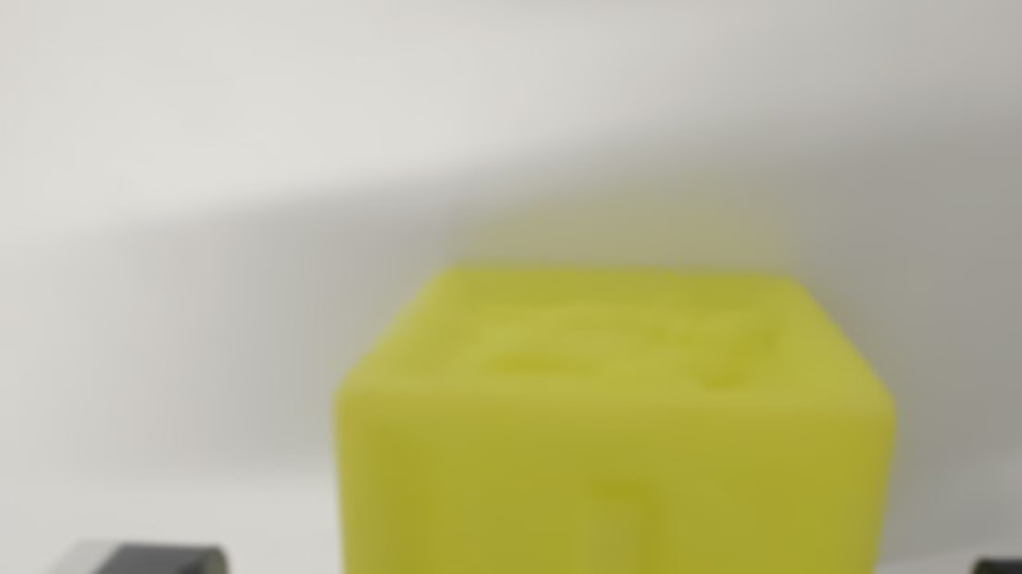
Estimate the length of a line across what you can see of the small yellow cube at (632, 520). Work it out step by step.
Physical size ≈ 5.6 cm
Edges: (343, 520), (880, 520)
Size in the image = 880 − 343 = 537 px
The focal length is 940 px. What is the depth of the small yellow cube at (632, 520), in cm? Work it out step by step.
Distance from the camera = focal length × physical size / size in the image = 940 × 5.6 / 537 = 9.8 cm
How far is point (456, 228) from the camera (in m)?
0.137
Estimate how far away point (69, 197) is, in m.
0.137
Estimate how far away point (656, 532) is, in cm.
9.8
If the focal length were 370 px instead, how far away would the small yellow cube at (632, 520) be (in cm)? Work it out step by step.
Distance from the camera = focal length × physical size / size in the image = 370 × 5.6 / 537 = 3.9 cm
